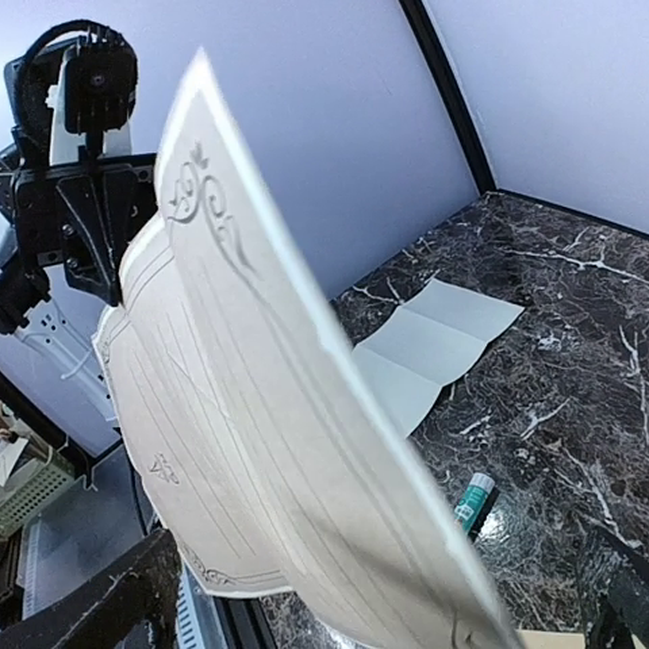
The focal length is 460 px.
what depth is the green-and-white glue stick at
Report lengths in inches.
16.9 inches
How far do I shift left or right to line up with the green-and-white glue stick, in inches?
3.9 inches right
